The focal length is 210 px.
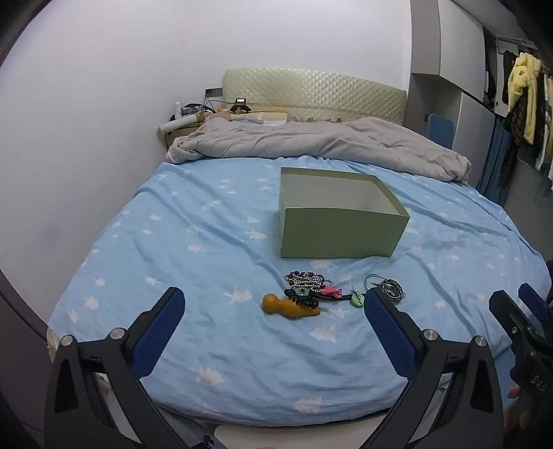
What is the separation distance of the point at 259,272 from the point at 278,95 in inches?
68.09

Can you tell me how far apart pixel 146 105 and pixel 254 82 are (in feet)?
3.032

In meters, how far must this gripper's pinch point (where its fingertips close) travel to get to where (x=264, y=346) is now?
0.167

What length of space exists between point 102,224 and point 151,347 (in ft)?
3.804

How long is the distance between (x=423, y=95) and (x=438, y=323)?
2.294m

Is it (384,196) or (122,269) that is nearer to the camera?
(122,269)

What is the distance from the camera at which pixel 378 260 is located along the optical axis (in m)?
0.378

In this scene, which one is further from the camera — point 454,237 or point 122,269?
point 454,237

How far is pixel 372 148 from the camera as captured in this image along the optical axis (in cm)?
81.8

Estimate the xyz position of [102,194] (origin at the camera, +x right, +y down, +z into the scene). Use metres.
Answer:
(-0.892, -0.174, 0.831)

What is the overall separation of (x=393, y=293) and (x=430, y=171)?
85.3cm

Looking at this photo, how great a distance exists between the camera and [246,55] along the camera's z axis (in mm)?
1411

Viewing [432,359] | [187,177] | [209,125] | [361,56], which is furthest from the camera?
[361,56]

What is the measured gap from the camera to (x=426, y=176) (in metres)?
0.816

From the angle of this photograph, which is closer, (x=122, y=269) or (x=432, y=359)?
(x=432, y=359)

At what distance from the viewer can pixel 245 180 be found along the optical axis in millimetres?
651

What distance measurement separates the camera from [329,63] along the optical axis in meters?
1.441

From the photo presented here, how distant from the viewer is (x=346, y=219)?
341mm

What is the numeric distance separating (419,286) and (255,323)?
308 mm

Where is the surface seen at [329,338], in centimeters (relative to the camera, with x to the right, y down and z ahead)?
(7.6, 15.1, 25.5)

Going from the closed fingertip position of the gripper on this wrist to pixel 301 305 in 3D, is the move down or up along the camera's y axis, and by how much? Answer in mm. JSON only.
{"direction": "down", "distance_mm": 75}

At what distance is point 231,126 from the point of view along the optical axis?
3.577 feet

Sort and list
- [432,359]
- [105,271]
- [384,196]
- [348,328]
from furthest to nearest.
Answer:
[384,196] → [105,271] → [348,328] → [432,359]

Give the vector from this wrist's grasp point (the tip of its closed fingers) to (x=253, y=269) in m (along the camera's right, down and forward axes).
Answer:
(-0.034, 0.038, 0.232)

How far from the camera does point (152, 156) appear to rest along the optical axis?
51.71 inches

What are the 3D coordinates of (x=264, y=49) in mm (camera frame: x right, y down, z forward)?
(-82, -1567, 1381)

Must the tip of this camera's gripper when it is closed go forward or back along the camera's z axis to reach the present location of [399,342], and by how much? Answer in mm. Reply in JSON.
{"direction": "back", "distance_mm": 62}
